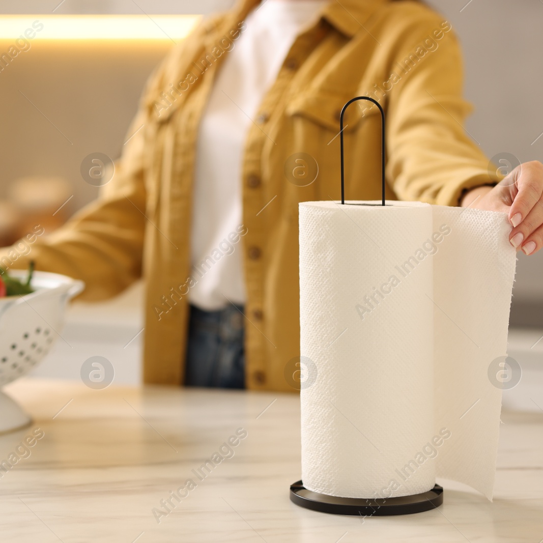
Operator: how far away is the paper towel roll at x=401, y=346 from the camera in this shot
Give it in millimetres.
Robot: 970 mm
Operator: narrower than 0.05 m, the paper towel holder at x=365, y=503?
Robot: no
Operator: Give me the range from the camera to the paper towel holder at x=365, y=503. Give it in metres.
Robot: 0.994 m
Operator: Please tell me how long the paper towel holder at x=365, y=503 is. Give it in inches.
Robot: 13.4 in
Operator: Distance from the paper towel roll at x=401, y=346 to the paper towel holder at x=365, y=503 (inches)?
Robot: 5.2 in
